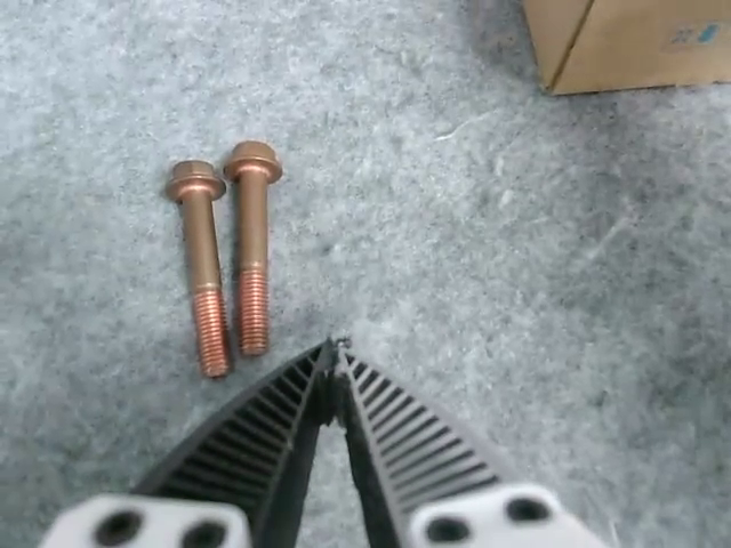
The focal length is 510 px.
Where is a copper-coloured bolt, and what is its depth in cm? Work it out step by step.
Location: (255, 168)
Endpoints: (252, 142), (252, 354)
Span in the image = 354 - 142 = 212 px
Physical span ~ 7.4 cm
Depth = focal length * physical span / span in the image = 510 * 7.4 / 212 = 17.8 cm
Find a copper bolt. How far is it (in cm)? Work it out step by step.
Location: (194, 187)
Endpoints: (194, 160), (200, 368)
Span in the image = sqrt((200 - 194)**2 + (368 - 160)**2) = 208 px
Physical span ~ 7.1 cm
Depth = focal length * physical span / span in the image = 510 * 7.1 / 208 = 17.4 cm
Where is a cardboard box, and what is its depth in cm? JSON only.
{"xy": [595, 45], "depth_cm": 17.8}
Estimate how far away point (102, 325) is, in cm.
17.2
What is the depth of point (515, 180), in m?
0.188
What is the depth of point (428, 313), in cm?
17.0
